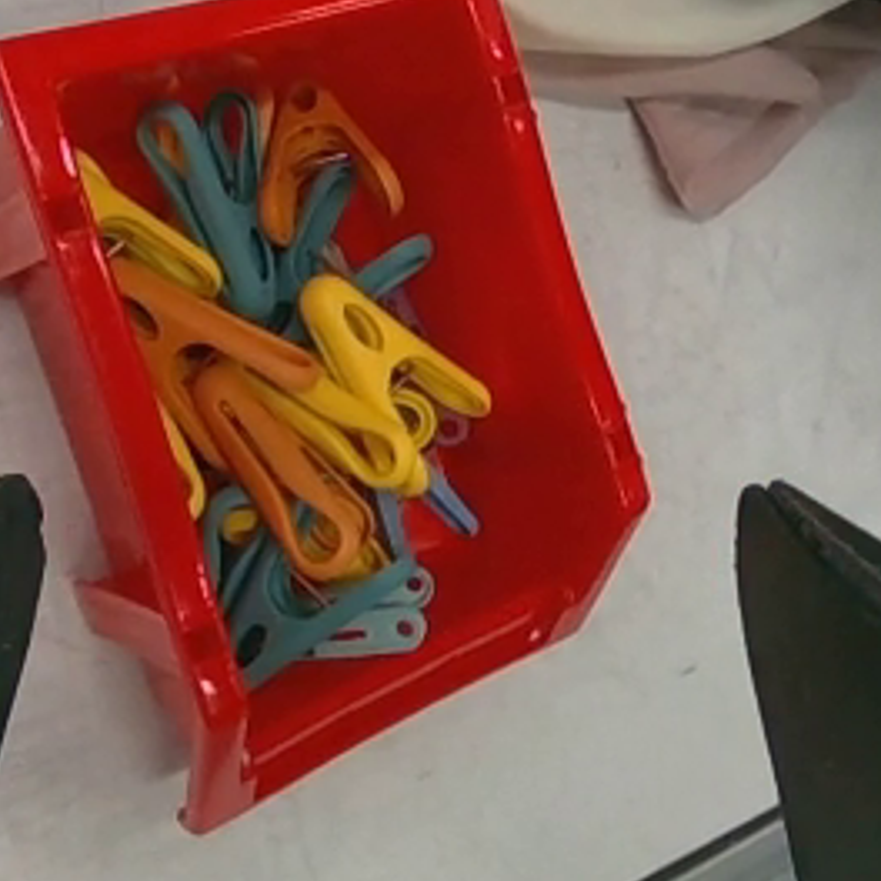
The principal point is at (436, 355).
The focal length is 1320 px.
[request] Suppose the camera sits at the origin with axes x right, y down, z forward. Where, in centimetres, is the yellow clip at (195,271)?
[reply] (-5.9, -2.0, 31.9)
